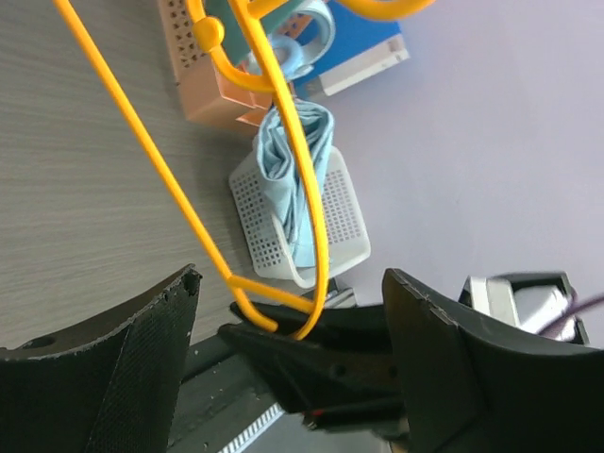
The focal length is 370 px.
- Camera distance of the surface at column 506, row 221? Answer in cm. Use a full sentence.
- Measured from the camera, the surface at column 506, row 221 is 76.2 cm away.
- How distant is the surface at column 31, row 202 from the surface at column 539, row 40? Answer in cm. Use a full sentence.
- Between the surface at column 539, row 40 and the surface at column 31, row 202, the distance is 87.9 cm.
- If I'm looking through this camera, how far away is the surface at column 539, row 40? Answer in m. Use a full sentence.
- From the lens, the surface at column 539, row 40 is about 0.709 m away.
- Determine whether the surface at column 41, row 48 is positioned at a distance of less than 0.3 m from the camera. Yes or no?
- No
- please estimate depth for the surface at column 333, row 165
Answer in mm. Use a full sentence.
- From the lens, the surface at column 333, row 165 is about 871 mm away.
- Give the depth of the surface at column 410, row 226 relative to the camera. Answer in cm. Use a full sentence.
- The surface at column 410, row 226 is at a depth of 86.0 cm.
